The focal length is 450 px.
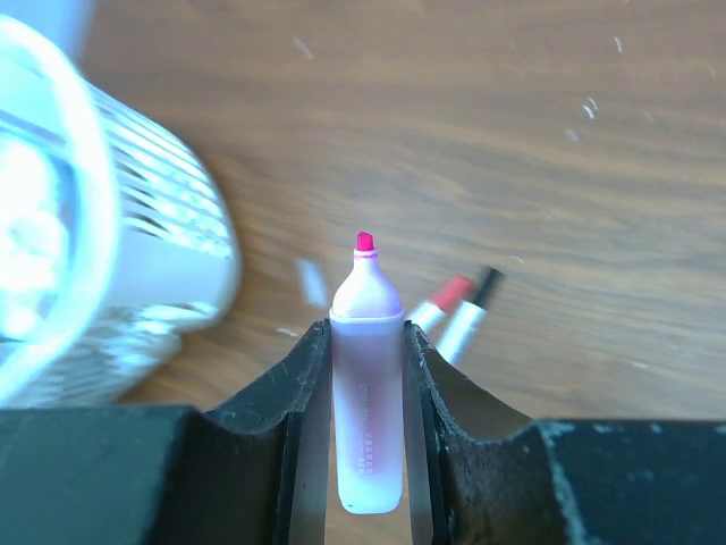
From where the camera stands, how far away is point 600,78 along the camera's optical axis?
0.33 meters

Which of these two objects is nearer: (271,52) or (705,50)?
(705,50)

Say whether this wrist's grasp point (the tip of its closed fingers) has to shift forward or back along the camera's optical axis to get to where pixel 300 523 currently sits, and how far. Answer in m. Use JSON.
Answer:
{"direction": "back", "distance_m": 0.074}

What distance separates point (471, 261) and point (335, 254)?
12.3cm

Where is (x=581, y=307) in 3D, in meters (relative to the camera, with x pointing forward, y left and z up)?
(0.313, -0.147, -0.019)

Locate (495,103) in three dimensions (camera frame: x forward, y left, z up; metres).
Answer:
(0.357, -0.099, 0.141)

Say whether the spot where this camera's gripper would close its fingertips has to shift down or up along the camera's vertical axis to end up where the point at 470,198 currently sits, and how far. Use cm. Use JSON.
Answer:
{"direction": "up", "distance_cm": 8.3}

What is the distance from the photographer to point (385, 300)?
13.8 cm

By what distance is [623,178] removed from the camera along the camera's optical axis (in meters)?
0.31

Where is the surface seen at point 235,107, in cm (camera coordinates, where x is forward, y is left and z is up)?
(47.9, 14.7, 18.6)

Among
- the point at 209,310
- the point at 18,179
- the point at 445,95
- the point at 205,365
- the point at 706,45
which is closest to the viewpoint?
the point at 706,45

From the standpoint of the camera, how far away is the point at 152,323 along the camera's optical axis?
35.7 cm

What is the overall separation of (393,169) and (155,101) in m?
0.34

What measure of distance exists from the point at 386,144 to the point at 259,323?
0.20m

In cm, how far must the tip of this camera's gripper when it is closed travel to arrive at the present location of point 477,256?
21.9

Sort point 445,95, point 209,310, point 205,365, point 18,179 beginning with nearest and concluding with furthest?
point 445,95
point 209,310
point 205,365
point 18,179

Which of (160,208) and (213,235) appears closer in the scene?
(160,208)

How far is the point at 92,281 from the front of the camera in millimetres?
287

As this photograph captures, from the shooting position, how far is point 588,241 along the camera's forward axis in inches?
12.45

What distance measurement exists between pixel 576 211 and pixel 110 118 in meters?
0.36

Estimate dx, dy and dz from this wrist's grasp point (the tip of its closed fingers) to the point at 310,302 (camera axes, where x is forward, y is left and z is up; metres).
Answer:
(0.257, 0.055, -0.003)

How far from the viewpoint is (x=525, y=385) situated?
0.32m

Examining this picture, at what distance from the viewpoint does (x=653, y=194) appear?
0.30 meters

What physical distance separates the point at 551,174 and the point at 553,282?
0.08 metres

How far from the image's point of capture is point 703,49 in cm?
30.1

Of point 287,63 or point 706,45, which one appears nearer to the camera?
point 706,45

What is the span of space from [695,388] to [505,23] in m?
0.31
